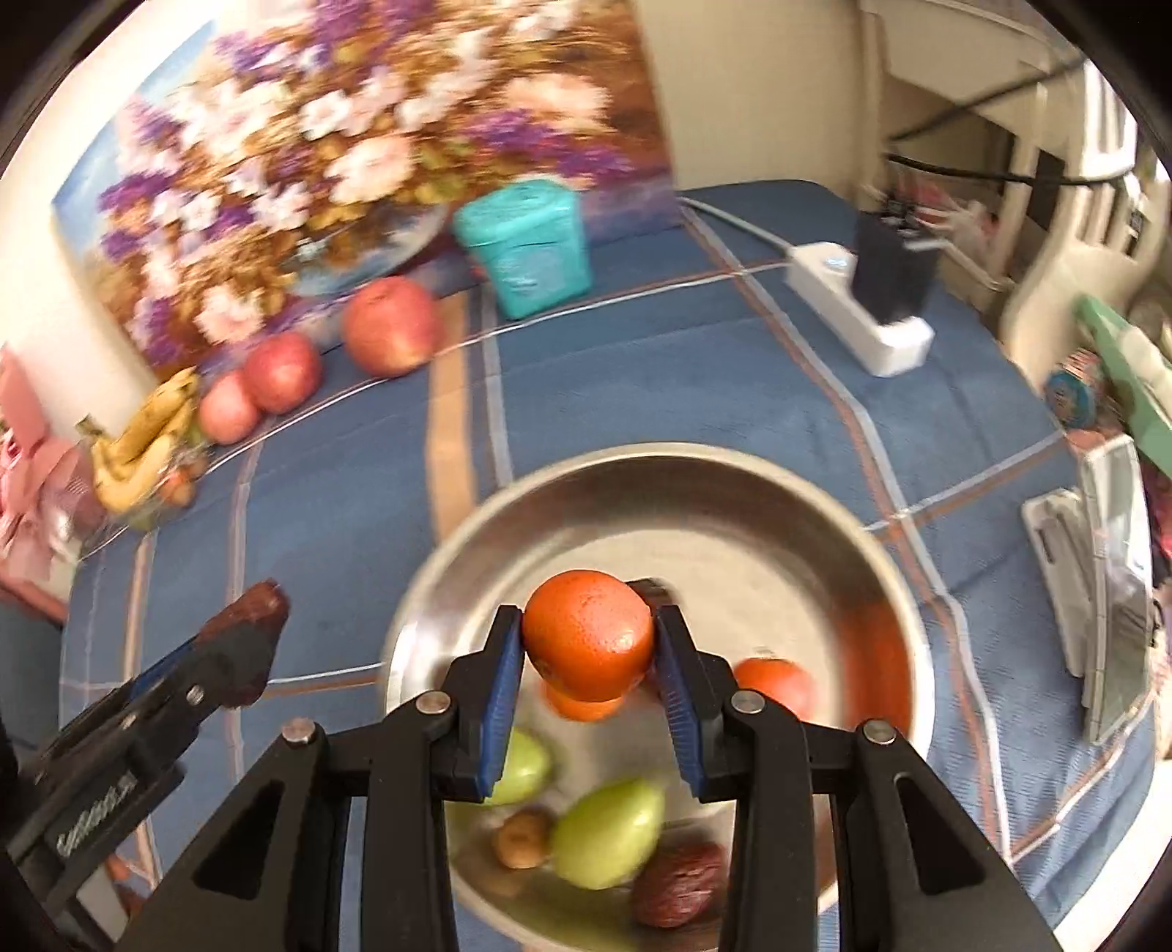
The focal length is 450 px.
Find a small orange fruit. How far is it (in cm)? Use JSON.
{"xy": [587, 636], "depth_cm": 10.3}
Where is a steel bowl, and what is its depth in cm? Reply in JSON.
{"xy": [767, 567], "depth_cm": 19.8}
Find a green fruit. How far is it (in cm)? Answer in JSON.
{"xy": [608, 834], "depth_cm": 13.3}
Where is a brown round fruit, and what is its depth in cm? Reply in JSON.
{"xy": [681, 880], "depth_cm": 12.1}
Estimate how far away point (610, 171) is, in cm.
30.5
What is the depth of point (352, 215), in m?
0.288
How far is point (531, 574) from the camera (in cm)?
22.2
